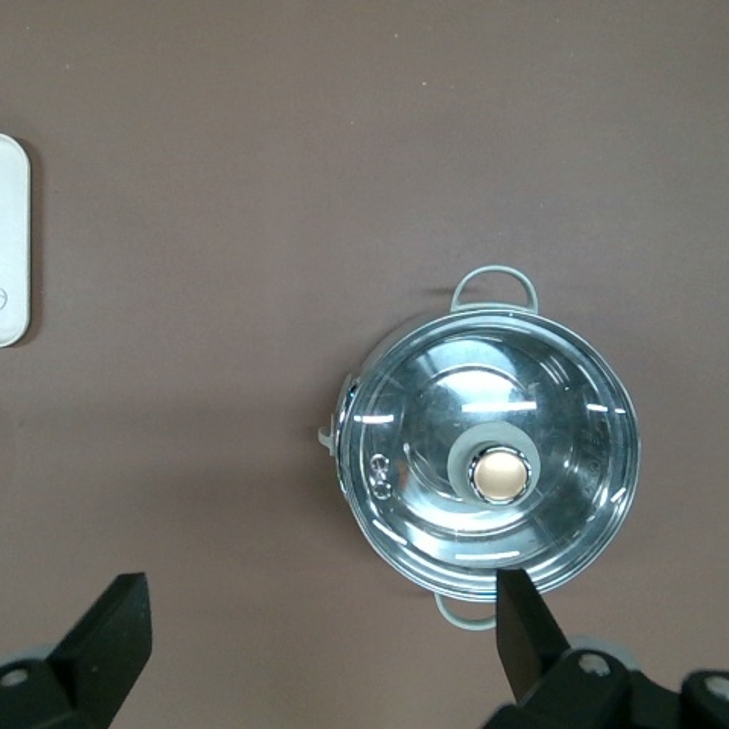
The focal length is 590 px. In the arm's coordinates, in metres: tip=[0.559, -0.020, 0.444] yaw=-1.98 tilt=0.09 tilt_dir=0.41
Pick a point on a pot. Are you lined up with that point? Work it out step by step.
Pot: pixel (488, 463)
Spot straight below the gripper: (371, 417)
Error right in the picture ≈ 0.086 m
Error up in the picture ≈ -0.024 m
Picture right, in the arm's axes = (cos(yaw), sin(yaw)) = (cos(-1.98), sin(-1.98)) = (-0.398, -0.917)
Picture up, in the arm's axes = (-sin(yaw), cos(yaw)) = (0.917, -0.398)
Move = error right × picture right + error up × picture up = 0.086 × (-0.398, -0.917) + (-0.024) × (0.917, -0.398) = (-0.056, -0.069) m
Goal = tip + move = (0.559, -0.020) + (-0.056, -0.069) = (0.503, -0.089) m
Distance to move = √((-0.056)² + (-0.069)²) = 0.089 m
Lined up (within 0.02 m)? 0.089 ≥ 0.02, so no
